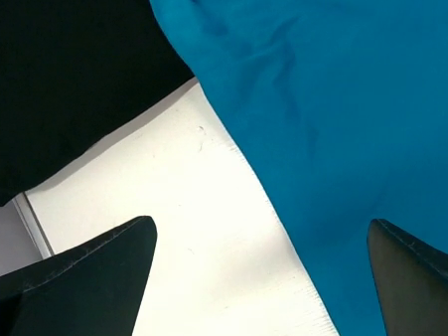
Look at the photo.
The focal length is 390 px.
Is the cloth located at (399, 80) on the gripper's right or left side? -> right
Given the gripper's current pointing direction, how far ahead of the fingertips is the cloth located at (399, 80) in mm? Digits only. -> 184
